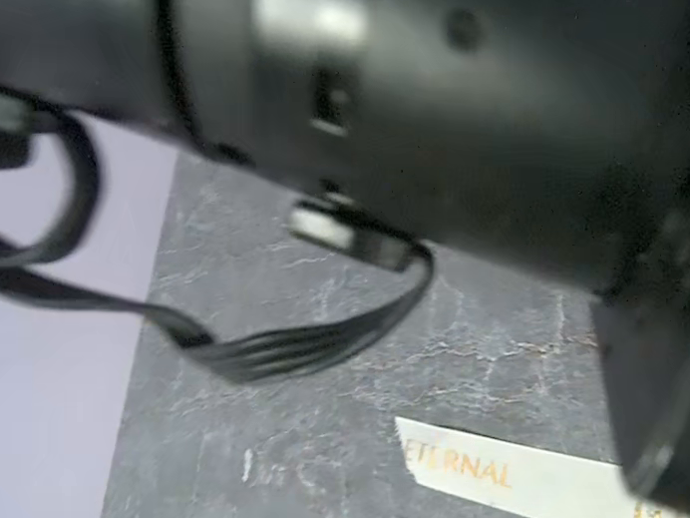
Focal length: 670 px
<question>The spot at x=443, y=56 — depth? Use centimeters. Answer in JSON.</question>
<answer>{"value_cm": 6.8}</answer>
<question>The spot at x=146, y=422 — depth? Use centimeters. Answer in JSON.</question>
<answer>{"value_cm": 49.0}</answer>
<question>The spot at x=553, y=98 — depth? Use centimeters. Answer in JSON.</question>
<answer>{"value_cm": 6.5}</answer>
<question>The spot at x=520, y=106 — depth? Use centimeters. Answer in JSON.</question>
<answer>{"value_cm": 6.6}</answer>
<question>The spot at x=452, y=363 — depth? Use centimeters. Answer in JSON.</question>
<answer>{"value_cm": 29.4}</answer>
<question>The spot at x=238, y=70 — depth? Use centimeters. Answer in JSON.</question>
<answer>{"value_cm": 7.7}</answer>
